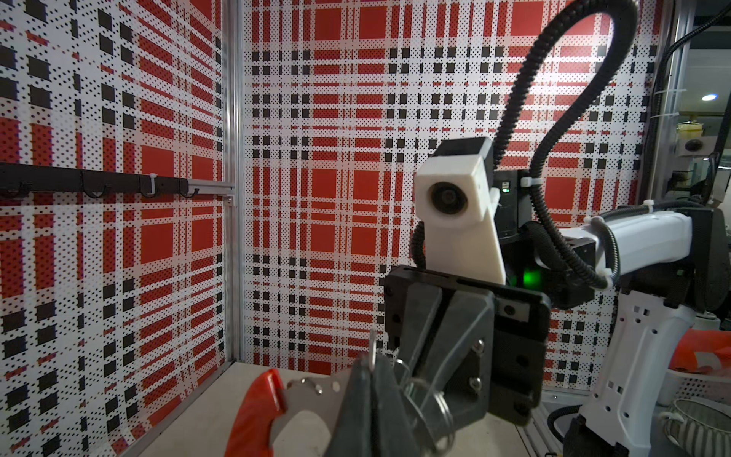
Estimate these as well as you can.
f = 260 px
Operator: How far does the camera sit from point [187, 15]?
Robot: around 544 millimetres
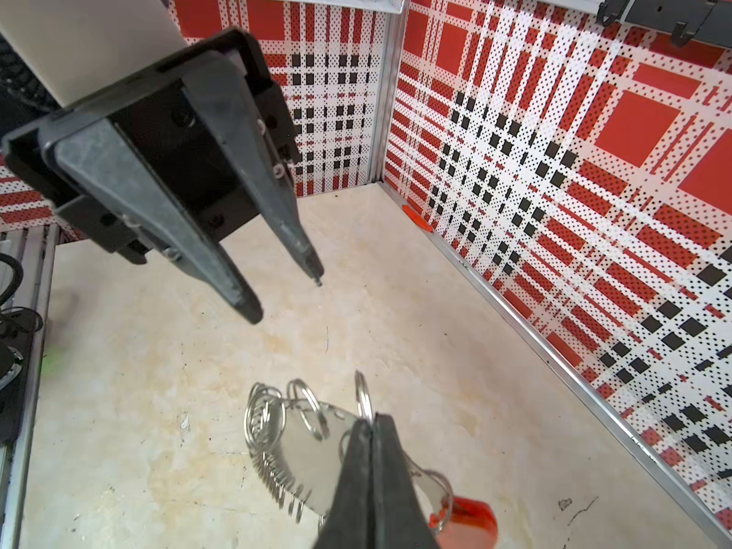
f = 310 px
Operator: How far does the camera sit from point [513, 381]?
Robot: around 513 millimetres
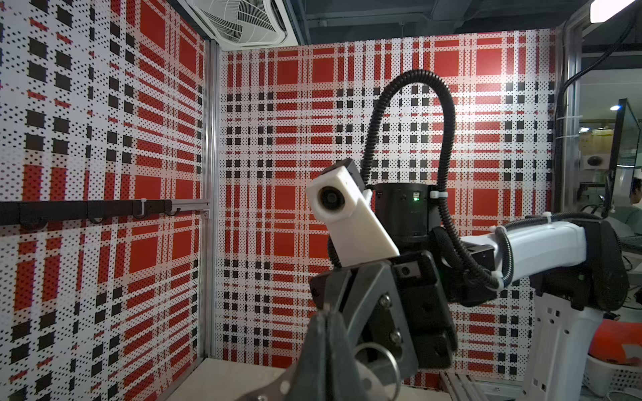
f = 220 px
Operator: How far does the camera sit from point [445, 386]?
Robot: around 619 millimetres
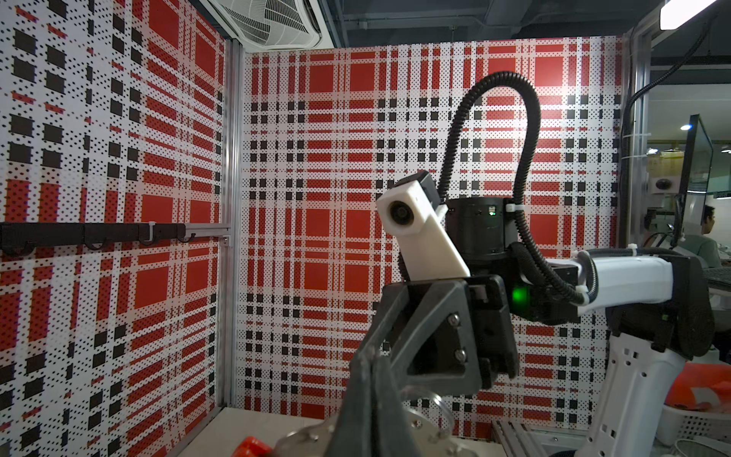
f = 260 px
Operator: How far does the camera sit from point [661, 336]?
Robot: around 328 millimetres
